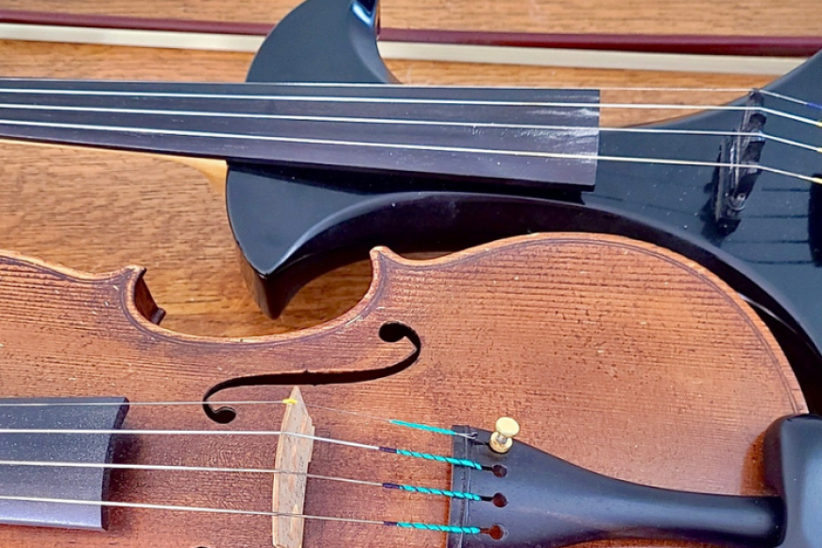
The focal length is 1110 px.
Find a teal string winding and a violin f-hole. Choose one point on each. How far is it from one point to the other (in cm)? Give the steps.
Teal string winding: at (438, 527), depth ≈ 31.3 cm
Violin f-hole: at (318, 377), depth ≈ 34.3 cm
Offset in the image plane ≈ 5.4 cm
Depth offset = 34.3 − 31.3 = 3.0 cm
Straight-line distance = √(offset in the image plane² + depth offset²) = √(5.4² + 3.0²) = 6.2 cm
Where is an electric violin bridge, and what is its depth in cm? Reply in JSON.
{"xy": [738, 166], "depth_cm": 36.4}
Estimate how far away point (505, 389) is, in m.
0.336
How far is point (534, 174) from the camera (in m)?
0.364
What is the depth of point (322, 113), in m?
0.375
